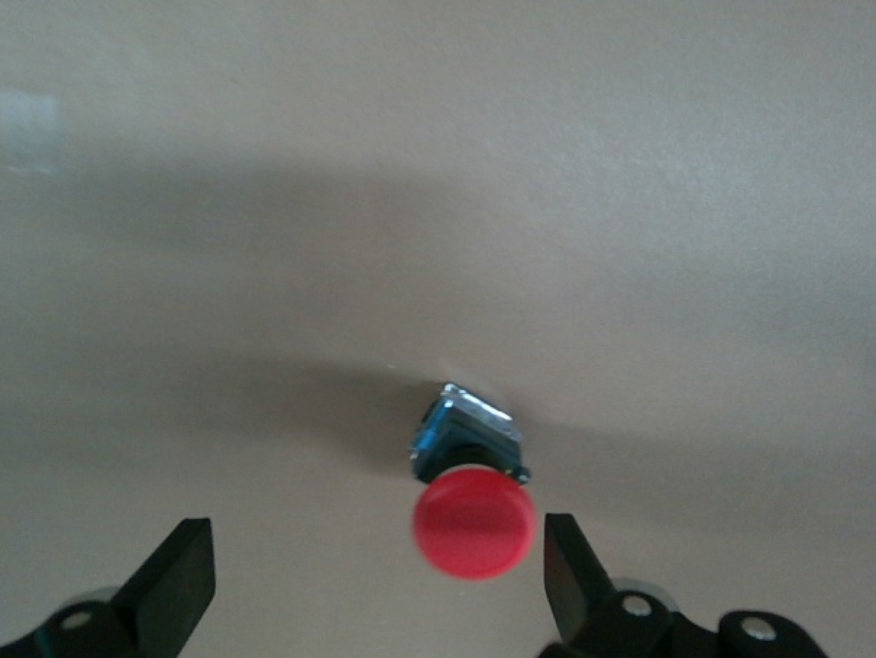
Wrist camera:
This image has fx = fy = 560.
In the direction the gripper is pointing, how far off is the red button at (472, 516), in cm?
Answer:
Roughly 0.7 cm.
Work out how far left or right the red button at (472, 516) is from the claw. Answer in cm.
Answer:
It's 2.7 cm right.
